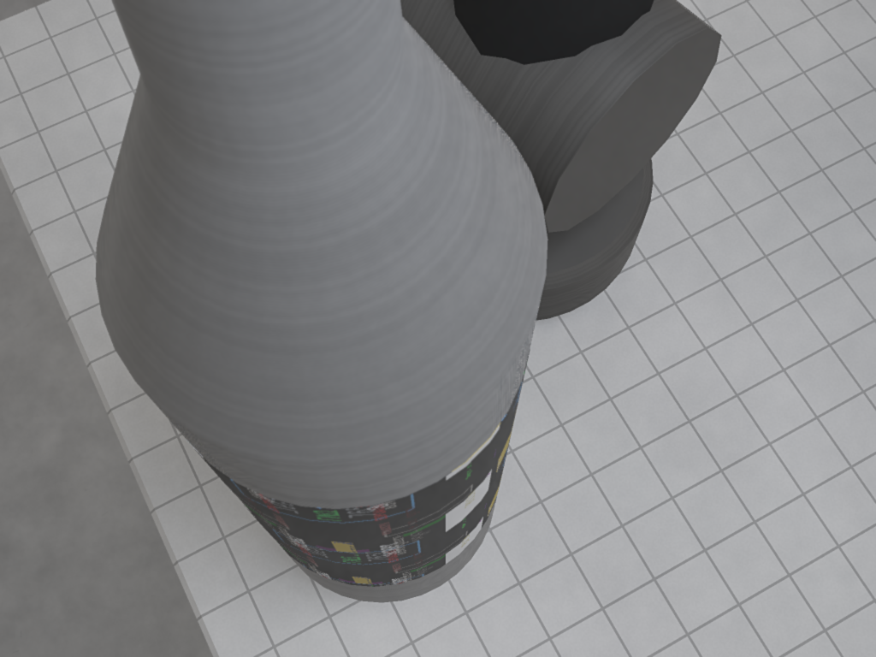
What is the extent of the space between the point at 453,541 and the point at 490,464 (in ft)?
0.18

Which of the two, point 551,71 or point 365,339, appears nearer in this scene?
point 365,339

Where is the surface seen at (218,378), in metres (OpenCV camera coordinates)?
(-0.032, 0.007, 0.150)

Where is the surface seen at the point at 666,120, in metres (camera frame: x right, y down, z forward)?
(0.066, -0.060, 0.299)

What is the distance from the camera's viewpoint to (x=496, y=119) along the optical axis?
26.9cm

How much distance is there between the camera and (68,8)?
42.0cm

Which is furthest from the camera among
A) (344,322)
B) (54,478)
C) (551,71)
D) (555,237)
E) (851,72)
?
(54,478)

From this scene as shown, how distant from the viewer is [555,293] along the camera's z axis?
1.129 ft

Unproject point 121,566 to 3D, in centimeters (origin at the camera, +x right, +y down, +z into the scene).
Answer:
(-37.9, 28.5, 123.7)

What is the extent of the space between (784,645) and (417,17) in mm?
223

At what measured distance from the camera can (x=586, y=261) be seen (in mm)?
339

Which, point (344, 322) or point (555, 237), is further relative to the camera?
point (555, 237)

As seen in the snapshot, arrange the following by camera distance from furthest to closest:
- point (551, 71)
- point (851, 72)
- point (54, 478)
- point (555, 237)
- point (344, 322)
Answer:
point (54, 478), point (851, 72), point (555, 237), point (551, 71), point (344, 322)

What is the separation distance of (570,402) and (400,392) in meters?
0.21

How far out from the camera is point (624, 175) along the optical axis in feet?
1.01

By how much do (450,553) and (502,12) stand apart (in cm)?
14.4

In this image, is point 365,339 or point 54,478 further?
point 54,478

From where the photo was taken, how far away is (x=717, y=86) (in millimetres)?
404

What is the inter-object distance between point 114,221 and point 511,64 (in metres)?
0.14

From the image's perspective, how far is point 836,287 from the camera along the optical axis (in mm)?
373

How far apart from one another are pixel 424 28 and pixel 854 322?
0.638 ft

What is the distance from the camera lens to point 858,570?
0.34m

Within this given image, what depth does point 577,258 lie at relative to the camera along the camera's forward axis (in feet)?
1.11
